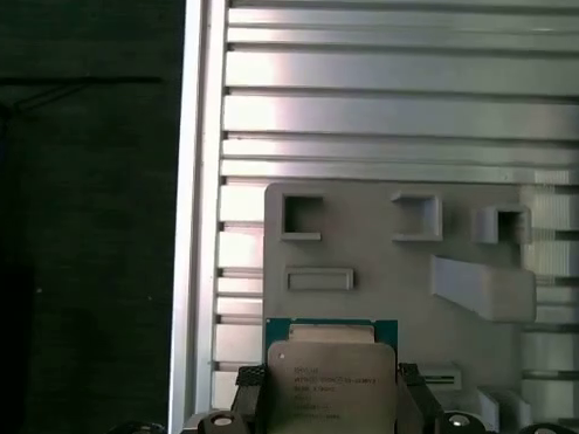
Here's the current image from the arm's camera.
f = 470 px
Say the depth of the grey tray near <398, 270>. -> Depth: 39.1 cm.
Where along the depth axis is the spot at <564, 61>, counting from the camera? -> It's about 39.7 cm away.
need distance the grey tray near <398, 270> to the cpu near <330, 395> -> Approximately 25.1 cm.
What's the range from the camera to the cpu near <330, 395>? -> Around 15.3 cm.
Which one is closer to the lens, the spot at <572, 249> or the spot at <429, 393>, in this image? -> The spot at <429, 393> is closer to the camera.
